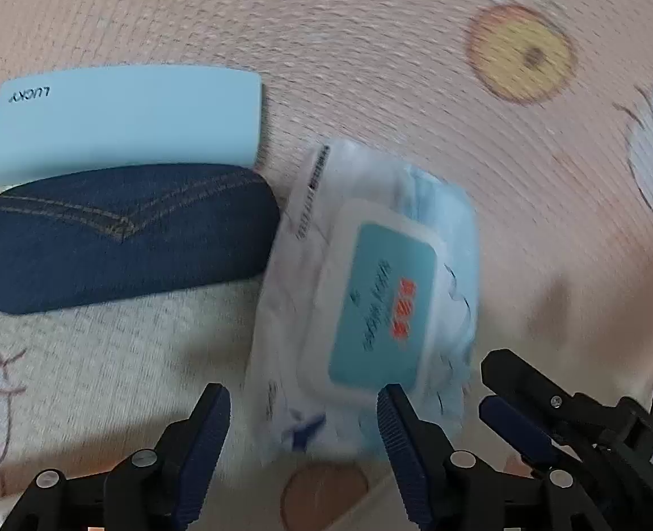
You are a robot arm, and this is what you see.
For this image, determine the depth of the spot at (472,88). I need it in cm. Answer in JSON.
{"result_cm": 17.2}

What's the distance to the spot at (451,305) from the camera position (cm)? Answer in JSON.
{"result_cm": 13.7}

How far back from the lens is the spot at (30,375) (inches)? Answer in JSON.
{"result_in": 4.4}

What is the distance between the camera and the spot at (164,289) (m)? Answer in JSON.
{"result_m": 0.143}

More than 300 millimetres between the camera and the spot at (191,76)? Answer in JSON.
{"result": false}

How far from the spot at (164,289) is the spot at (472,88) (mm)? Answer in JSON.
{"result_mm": 196}

